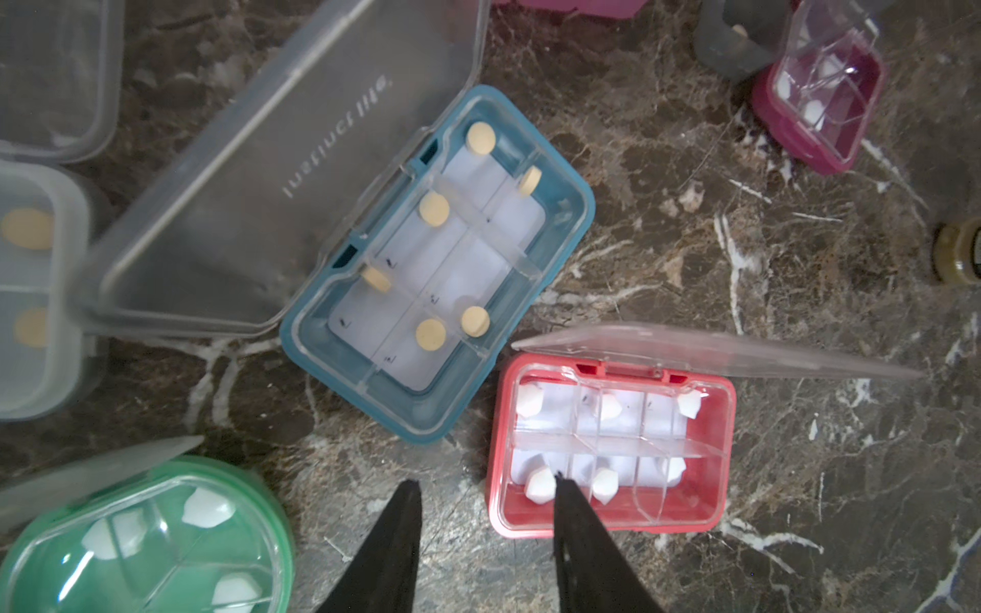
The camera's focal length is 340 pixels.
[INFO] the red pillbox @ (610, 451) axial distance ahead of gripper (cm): 4.9
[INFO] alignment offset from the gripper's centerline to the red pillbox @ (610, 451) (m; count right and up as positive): (+0.057, -0.037)
